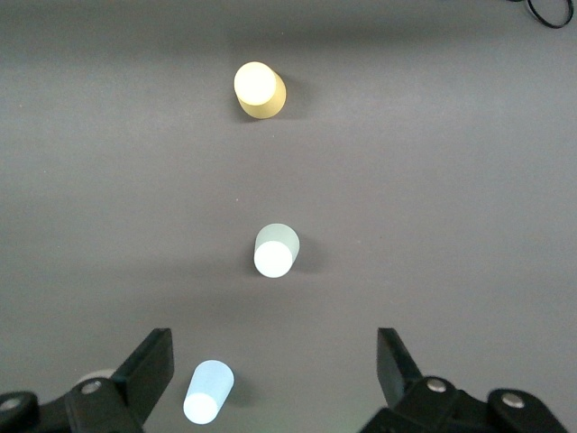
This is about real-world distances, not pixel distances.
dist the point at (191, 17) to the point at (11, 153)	0.38 m.
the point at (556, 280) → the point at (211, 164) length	0.61 m.
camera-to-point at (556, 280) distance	0.59 m.
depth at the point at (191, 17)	0.54 m.
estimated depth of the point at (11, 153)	0.58 m.
